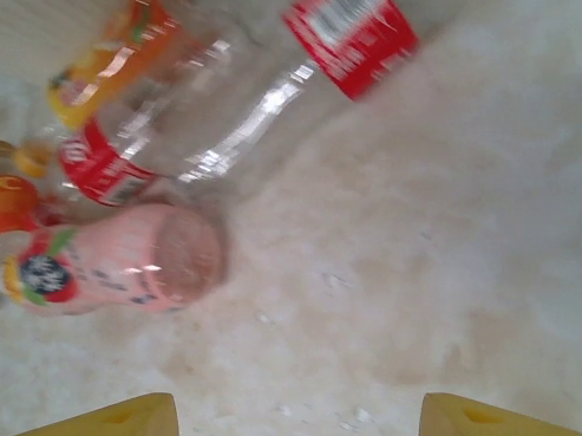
Out of the orange-label bottle @ (108, 58) and the pink bottle @ (113, 268), which one is the farther away?
A. the orange-label bottle B. the pink bottle
=> A. the orange-label bottle
Out of the spot at pixel (125, 197) and the spot at pixel (358, 247), which one is the farther away?
A. the spot at pixel (125, 197) B. the spot at pixel (358, 247)
=> A. the spot at pixel (125, 197)
Out of the spot at pixel (316, 340) and the spot at pixel (28, 205), which one is the farther away?
A. the spot at pixel (28, 205) B. the spot at pixel (316, 340)
=> A. the spot at pixel (28, 205)
